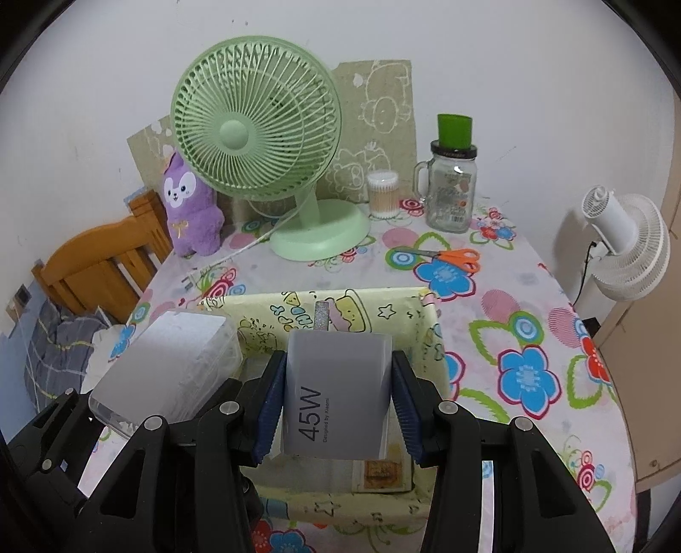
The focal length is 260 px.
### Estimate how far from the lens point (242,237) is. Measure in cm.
The camera is 48.6 cm from point (242,237).

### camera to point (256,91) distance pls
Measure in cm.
Roughly 19.1 cm from the viewpoint.

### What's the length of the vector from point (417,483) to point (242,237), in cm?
Estimated: 48.6 cm.

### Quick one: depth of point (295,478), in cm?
Approximately 17.7 cm.

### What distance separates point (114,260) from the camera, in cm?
It's about 58.1 cm away.

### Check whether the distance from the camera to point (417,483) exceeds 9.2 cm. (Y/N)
Y.

